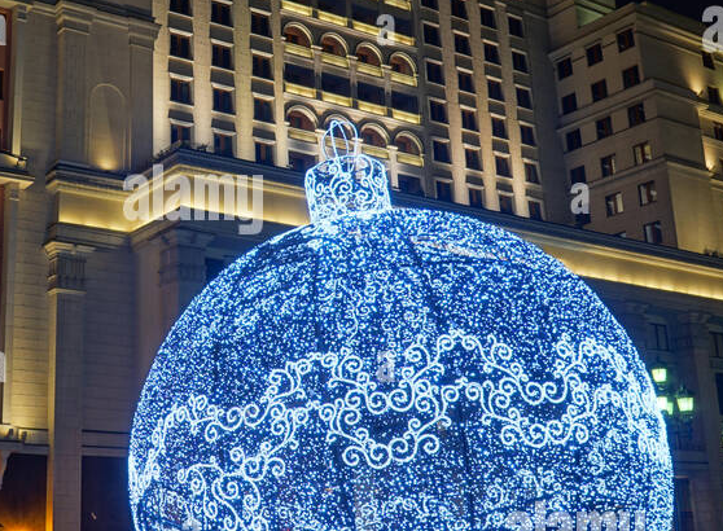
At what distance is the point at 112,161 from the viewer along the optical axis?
44537 millimetres

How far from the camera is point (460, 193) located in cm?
6095

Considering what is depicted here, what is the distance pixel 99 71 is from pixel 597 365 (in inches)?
1471

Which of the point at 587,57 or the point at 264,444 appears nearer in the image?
the point at 264,444

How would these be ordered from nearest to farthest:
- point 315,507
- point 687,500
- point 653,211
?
point 315,507, point 687,500, point 653,211

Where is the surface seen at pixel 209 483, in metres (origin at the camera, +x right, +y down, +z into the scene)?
(-1.69, 2.43, 11.70)

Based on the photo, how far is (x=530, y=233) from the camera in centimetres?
5023

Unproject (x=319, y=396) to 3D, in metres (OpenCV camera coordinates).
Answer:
(-0.46, 1.39, 11.32)

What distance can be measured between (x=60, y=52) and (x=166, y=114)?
6427 millimetres

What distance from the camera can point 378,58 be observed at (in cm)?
6028

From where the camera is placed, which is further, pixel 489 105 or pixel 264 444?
pixel 489 105

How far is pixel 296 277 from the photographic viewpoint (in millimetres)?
12214

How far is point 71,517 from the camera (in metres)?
38.2

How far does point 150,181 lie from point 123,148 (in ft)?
9.62

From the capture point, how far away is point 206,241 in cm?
4069

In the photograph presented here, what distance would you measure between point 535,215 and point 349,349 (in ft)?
184

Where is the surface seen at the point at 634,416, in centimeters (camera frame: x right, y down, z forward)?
(293, 165, 1223)

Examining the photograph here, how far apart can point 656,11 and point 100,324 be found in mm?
42956

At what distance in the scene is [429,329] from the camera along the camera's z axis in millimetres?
11565

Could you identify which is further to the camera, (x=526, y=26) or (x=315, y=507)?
(x=526, y=26)

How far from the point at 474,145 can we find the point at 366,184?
5070cm

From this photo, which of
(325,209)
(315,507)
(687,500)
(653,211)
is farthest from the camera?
(653,211)

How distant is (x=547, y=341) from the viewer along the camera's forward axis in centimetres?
1197
